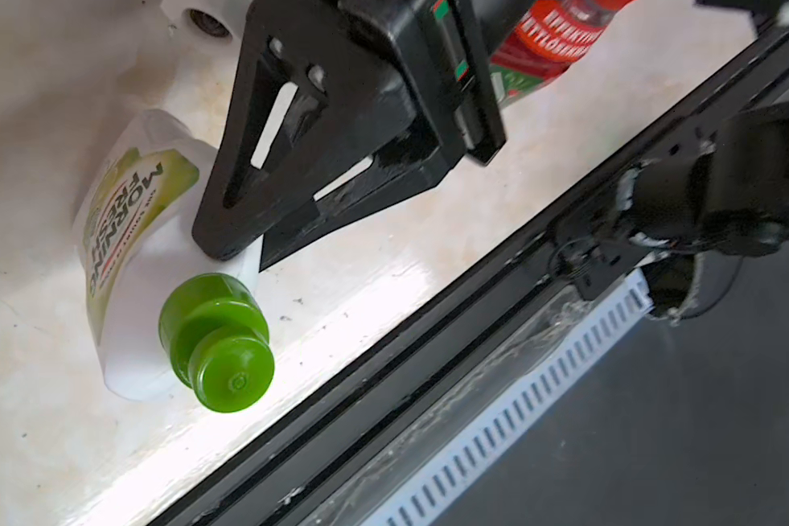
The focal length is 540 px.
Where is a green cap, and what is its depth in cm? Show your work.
Location: (219, 345)
Opposite edges: (187, 280), (250, 406)
Apparent size = sqrt((250 - 187)**2 + (406 - 280)**2) = 141 px
Physical size ~ 4.0 cm
Distance = focal length * physical size / apparent size = 540 * 4.0 / 141 = 15.3 cm
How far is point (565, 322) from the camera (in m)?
0.451
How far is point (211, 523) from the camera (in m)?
0.350
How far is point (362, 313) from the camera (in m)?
0.389
